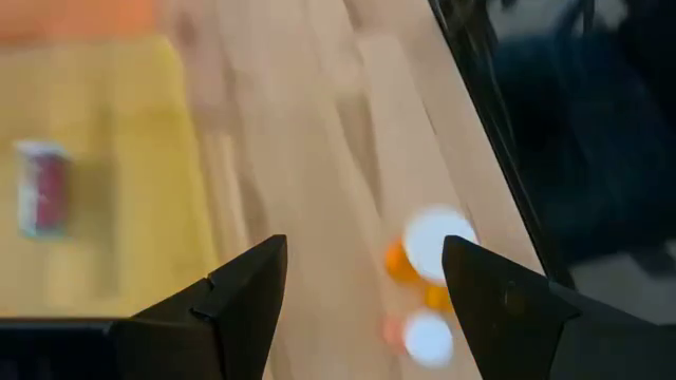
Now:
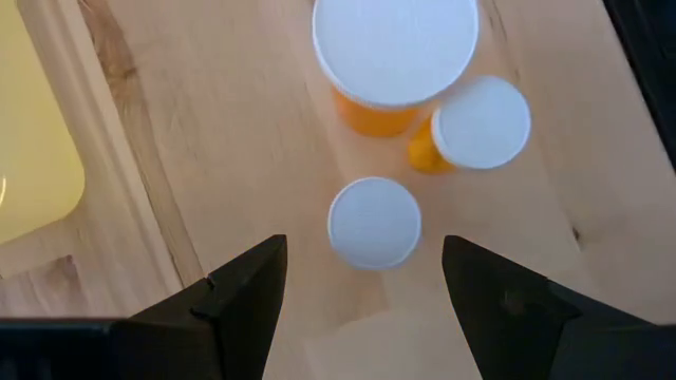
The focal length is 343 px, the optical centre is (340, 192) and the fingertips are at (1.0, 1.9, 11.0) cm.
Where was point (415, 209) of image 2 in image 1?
[445, 333]
